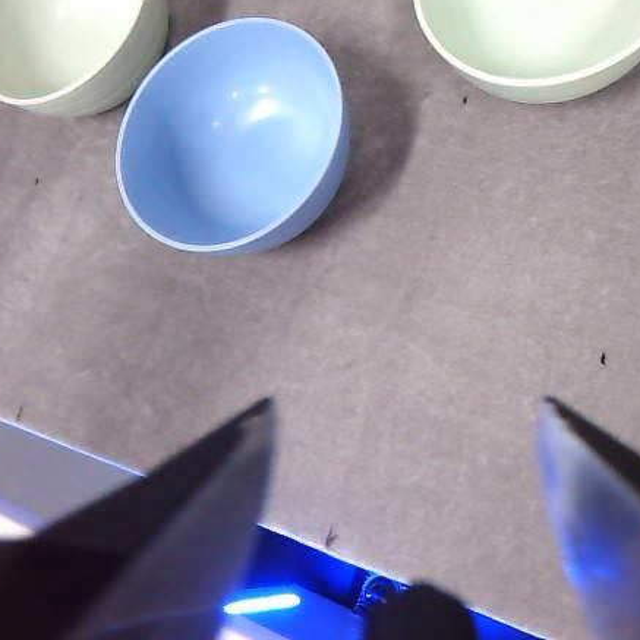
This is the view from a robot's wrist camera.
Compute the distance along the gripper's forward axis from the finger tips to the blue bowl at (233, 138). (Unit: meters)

0.308 meters

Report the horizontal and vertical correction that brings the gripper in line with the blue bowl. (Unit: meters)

left by 0.111 meters, up by 0.008 meters

